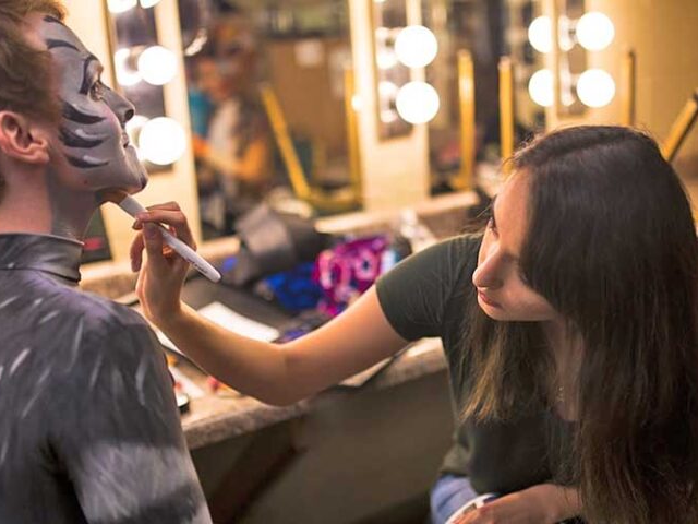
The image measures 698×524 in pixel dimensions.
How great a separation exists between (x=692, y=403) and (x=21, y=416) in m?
0.66

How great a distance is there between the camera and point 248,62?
117 inches

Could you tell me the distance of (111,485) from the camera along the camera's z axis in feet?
2.23

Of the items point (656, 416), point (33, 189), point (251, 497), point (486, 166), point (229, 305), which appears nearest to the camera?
point (33, 189)

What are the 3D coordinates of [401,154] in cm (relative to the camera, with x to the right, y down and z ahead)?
(14, -28, 236)

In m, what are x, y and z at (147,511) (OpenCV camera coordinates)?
(-0.15, 0.19, 0.69)

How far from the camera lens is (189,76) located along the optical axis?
2094mm

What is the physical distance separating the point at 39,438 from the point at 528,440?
659mm

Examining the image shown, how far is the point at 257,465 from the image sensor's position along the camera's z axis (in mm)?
1471

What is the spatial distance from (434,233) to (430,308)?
945 millimetres

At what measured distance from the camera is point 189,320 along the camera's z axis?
3.31 ft

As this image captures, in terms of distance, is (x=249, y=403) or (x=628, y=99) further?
(x=628, y=99)

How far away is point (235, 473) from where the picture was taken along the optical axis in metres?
1.34

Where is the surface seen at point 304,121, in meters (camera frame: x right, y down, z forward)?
(-0.15, -0.46, 3.04)

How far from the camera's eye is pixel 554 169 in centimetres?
88

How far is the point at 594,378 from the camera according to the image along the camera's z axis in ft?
3.05

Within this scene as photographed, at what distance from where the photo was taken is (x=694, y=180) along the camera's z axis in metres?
2.64

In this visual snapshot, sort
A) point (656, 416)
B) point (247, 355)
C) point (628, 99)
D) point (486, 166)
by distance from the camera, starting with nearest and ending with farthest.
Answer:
point (656, 416)
point (247, 355)
point (628, 99)
point (486, 166)

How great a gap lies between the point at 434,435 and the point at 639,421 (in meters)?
0.96

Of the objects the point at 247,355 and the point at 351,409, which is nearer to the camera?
the point at 247,355

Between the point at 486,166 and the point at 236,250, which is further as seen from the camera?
the point at 486,166

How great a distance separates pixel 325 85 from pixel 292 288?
1496 millimetres

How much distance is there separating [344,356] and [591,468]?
37 cm
